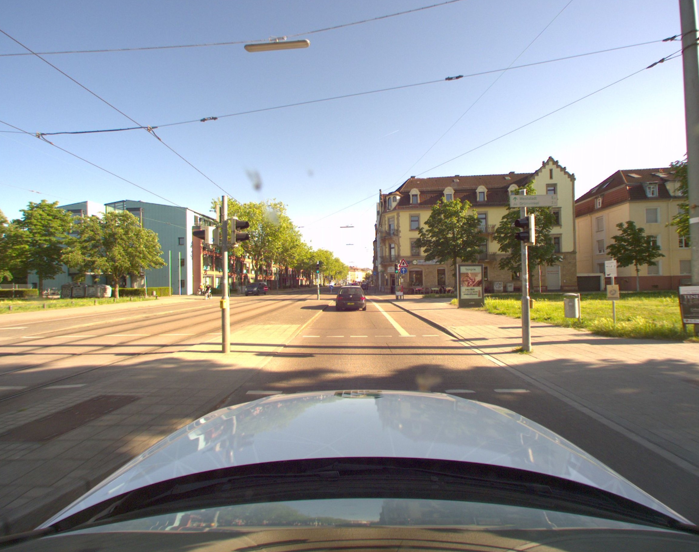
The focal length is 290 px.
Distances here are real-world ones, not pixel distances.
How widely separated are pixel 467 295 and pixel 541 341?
28.7 ft

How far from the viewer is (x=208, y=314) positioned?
15.7m

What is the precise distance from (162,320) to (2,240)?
123ft

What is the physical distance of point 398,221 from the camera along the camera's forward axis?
40052 millimetres

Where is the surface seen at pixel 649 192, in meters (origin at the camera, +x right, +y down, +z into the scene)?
(39.93, -10.89, 38.31)

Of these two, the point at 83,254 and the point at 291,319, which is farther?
the point at 83,254

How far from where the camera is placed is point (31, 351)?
725 centimetres

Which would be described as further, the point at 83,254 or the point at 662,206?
the point at 662,206

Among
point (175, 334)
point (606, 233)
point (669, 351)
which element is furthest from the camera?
point (606, 233)

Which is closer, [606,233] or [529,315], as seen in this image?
[529,315]

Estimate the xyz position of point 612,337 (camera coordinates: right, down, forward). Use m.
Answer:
(6.33, 1.47, 6.91)

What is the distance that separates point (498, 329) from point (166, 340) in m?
9.75

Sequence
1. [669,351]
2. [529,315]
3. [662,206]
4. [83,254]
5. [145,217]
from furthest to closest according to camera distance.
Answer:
[145,217]
[662,206]
[83,254]
[529,315]
[669,351]

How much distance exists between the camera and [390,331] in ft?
30.5

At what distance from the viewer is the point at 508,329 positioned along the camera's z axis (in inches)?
338

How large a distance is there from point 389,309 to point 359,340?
31.1 feet

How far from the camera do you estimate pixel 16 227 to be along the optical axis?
3475 cm

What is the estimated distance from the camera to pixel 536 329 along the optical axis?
27.6 feet

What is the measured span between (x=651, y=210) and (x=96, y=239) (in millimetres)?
63507

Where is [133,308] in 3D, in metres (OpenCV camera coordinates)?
(-16.90, 2.53, 23.22)

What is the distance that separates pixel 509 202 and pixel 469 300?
400 inches

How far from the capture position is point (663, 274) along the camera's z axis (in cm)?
3601

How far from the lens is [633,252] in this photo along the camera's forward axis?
80.1ft
